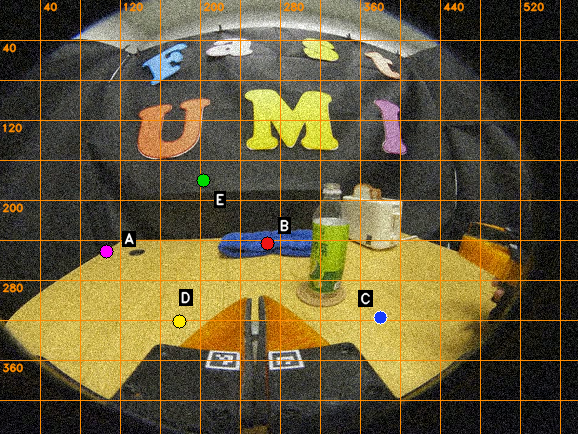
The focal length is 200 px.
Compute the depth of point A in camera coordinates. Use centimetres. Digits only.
39.3
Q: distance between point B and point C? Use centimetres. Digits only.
35.2
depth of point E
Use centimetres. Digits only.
58.5
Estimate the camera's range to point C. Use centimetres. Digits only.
23.3
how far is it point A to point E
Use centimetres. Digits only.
43.5
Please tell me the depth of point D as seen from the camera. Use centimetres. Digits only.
20.4
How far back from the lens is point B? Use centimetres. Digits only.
50.2
